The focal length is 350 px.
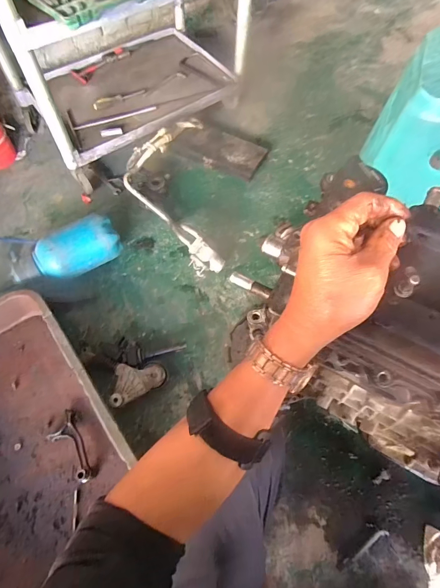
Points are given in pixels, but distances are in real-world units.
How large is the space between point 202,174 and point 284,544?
40.71 inches

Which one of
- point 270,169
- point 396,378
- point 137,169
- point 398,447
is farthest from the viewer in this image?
point 270,169

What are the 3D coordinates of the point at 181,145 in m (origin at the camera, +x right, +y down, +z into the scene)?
(-0.134, -0.521, 1.214)

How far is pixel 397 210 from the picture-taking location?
264 mm

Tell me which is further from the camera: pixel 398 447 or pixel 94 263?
pixel 94 263

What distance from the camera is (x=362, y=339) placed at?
335mm

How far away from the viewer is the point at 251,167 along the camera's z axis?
1156 millimetres

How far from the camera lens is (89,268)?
3.013ft

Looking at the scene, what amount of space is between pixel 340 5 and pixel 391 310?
2.062 m

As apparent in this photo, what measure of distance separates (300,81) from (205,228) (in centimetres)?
79.9

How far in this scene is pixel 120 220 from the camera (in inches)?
42.28

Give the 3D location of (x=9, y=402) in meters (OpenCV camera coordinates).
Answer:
(-0.496, 0.254, 0.813)

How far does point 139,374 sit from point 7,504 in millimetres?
368

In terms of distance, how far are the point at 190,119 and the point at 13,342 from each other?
89.3cm

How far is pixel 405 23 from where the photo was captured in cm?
152.1

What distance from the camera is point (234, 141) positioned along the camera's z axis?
3.821ft

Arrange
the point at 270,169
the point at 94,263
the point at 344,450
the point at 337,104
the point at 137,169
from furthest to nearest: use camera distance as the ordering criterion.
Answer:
1. the point at 337,104
2. the point at 270,169
3. the point at 137,169
4. the point at 94,263
5. the point at 344,450

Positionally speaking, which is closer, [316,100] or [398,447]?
[398,447]

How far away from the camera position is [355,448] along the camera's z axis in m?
0.785

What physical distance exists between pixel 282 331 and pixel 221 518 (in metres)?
0.243

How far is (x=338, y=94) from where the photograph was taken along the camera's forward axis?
1358mm

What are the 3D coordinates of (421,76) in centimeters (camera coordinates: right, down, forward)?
(39.3, -42.3, 67.4)

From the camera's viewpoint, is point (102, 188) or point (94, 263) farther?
point (102, 188)
